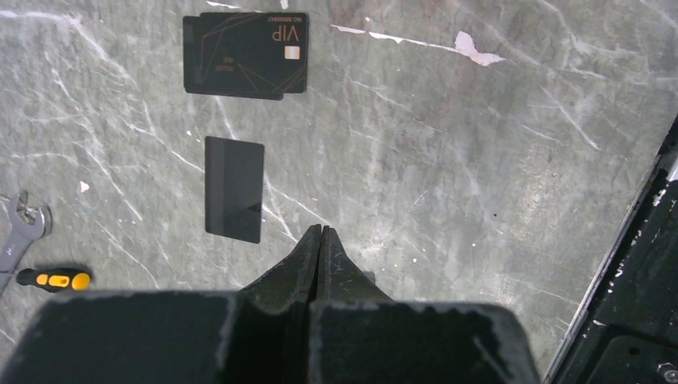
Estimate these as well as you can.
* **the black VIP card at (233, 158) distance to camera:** 11.1in.
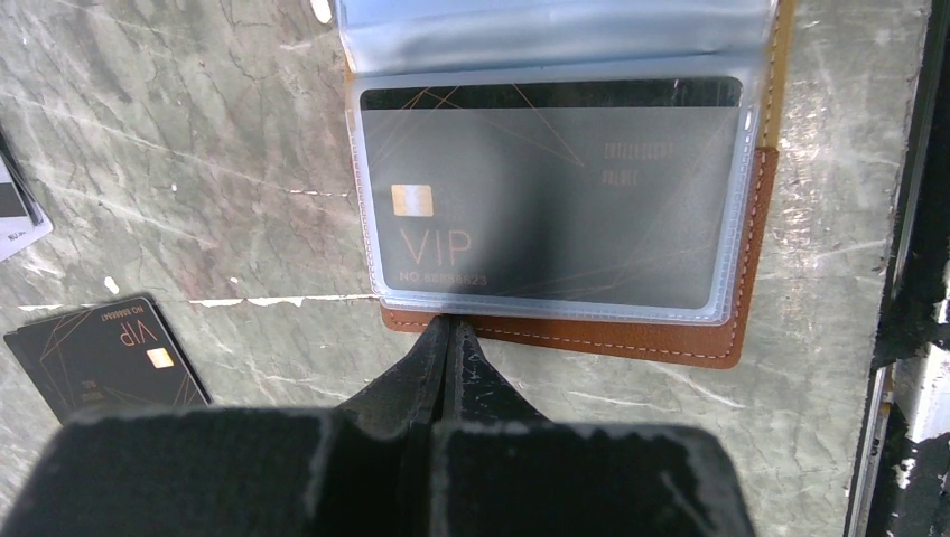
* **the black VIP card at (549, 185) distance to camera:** 4.6in.
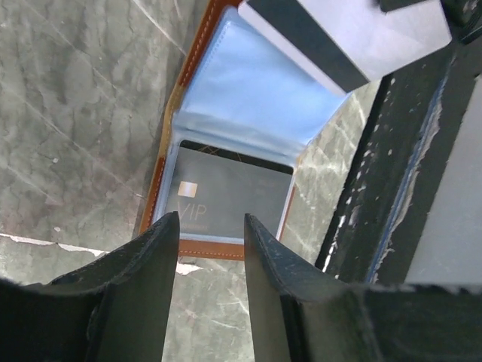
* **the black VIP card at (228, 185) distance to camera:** 8.0in.
